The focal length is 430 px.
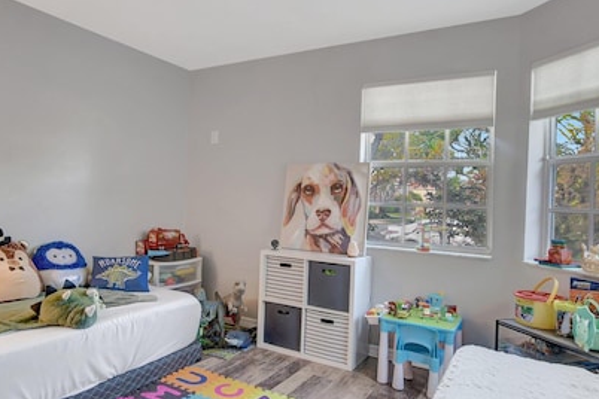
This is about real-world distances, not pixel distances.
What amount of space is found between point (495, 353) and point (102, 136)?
308cm

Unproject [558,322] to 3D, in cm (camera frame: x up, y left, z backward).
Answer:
(-68, -141, -263)

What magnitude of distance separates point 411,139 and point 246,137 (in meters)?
1.46

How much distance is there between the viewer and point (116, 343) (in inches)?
96.9

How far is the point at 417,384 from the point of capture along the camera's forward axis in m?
3.02

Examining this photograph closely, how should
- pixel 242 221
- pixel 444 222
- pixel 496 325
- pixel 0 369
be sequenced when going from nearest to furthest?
pixel 0 369
pixel 496 325
pixel 444 222
pixel 242 221

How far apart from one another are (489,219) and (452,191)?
323mm

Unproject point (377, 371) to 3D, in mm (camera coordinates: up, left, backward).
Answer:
(-1178, -515, -3083)

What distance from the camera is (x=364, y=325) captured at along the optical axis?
340cm

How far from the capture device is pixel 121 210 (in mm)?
3601

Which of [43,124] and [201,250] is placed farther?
[201,250]

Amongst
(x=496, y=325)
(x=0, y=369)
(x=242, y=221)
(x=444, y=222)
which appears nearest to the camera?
(x=0, y=369)

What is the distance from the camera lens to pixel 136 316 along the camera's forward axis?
2607 millimetres

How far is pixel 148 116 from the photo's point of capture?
3.83 meters

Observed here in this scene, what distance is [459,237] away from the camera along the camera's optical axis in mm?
3362

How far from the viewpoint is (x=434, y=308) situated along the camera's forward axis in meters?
3.13

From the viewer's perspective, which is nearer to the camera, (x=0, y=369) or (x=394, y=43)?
(x=0, y=369)

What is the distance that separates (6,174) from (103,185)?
0.79m

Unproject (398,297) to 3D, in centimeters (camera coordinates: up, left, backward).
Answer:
(-74, -73, -342)

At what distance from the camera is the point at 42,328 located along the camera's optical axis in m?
2.22

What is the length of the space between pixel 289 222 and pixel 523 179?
5.59 feet

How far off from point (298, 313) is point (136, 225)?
162 cm
